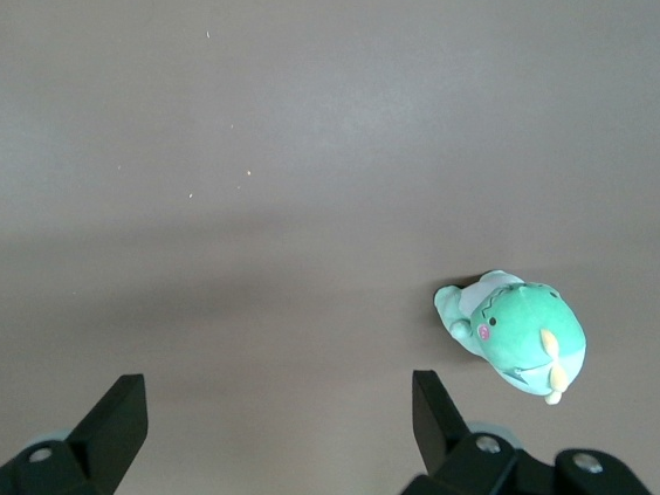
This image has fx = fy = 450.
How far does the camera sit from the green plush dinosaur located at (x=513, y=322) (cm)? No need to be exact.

~44cm

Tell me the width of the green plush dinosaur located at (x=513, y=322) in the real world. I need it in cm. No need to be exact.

~10cm

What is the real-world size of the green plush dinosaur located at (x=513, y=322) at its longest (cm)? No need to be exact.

~15cm

